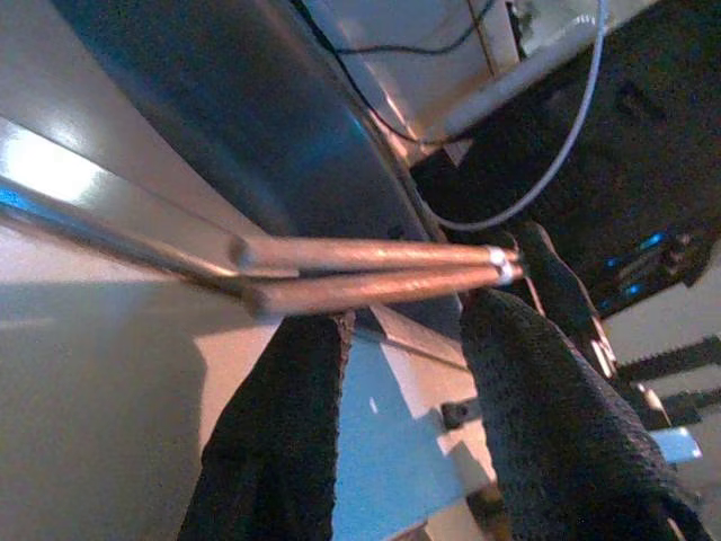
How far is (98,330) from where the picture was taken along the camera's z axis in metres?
0.077

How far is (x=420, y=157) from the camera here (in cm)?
63.7

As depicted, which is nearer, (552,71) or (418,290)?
(418,290)

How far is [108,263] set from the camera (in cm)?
8.3

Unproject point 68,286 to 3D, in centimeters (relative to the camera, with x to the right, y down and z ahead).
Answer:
(-5.0, 0.2, 7.6)

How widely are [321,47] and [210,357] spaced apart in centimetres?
50.8

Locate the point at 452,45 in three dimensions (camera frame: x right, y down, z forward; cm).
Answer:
(12.0, -30.8, 60.3)

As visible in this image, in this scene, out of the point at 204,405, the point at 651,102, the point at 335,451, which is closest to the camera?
the point at 335,451

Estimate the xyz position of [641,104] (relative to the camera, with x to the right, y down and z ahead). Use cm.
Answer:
(32.4, -19.8, 52.0)

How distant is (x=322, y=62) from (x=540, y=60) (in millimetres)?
267

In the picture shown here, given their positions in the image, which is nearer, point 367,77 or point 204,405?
point 204,405

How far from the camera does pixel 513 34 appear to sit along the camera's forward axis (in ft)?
1.983

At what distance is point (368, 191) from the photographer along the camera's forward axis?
56.5cm

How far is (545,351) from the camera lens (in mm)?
71

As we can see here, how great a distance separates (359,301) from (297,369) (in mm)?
21

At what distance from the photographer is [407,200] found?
1.816ft

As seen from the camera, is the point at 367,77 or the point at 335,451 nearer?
the point at 335,451

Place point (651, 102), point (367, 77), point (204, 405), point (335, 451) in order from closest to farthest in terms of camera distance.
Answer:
point (335, 451)
point (204, 405)
point (651, 102)
point (367, 77)

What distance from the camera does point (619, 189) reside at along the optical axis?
1.710 feet

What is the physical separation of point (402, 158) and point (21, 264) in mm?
576

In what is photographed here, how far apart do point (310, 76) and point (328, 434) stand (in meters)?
0.507

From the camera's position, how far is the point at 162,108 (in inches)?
17.81
